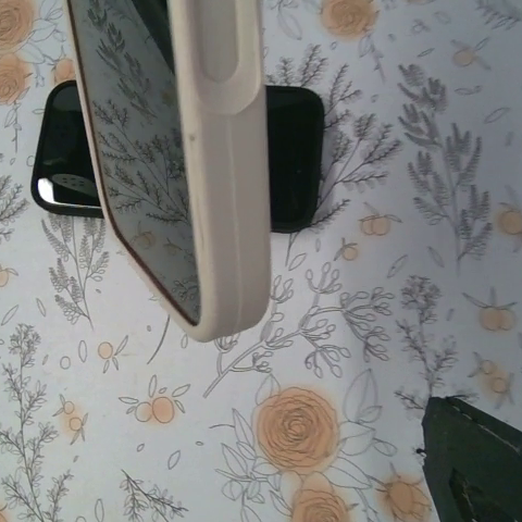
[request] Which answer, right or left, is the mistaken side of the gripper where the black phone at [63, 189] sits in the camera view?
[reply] Right
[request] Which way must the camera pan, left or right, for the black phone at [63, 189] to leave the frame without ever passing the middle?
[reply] Right
